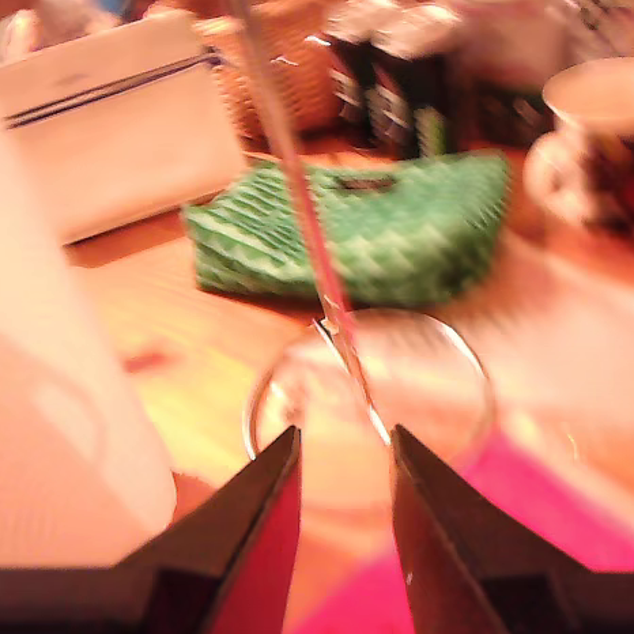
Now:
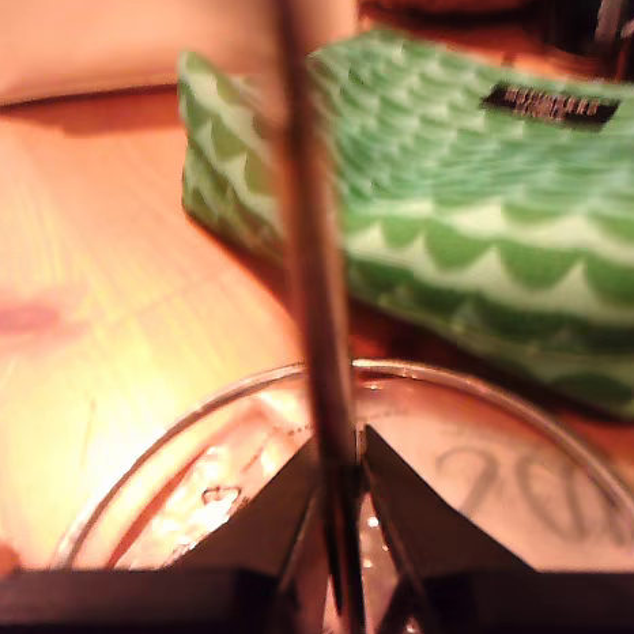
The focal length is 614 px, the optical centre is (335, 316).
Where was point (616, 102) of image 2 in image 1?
[394, 174]
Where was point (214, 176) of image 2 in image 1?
[223, 260]
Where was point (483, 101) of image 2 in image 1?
[332, 188]
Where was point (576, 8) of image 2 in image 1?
[361, 125]
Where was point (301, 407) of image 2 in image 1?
[306, 346]
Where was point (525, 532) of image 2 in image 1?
[411, 353]
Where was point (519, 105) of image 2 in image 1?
[350, 187]
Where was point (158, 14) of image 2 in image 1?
[122, 182]
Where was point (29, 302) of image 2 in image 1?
[139, 355]
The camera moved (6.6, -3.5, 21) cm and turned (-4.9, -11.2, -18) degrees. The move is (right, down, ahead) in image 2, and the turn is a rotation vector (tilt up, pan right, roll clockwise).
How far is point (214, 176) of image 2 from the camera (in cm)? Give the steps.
Same point in image 1: (223, 260)
Lens distortion: small
With the camera's turn undone = (223, 260) rotated by (4.9, 11.2, 18) degrees = (373, 195)
Disparity in x = 373 − 214 = 159 px
Pixels from centre = 373 − 335 = 38 px
Depth = (focal length × move right − pixels from centre × move ahead) / disparity = (614 × 6.6 − 38 × 21) / 159 = (4052.4 − 798) / 159 = 3254.4 / 159 = 20.5 cm
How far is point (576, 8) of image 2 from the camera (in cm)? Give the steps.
Same point in image 1: (361, 125)
Lens distortion: small
With the camera's turn undone = (361, 125) rotated by (4.9, 11.2, 18) degrees = (556, 96)
Disparity in y = 96 − 8 = 88 px
Pixels from centre = 96 − 316 = -220 px
Depth = (focal length × move down − pixels from centre × move ahead) / disparity = (614 × (-3.5) − (-220) × 21) / 88 = (-2149 − (-4620)) / 88 = 2471 / 88 = 28.1 cm
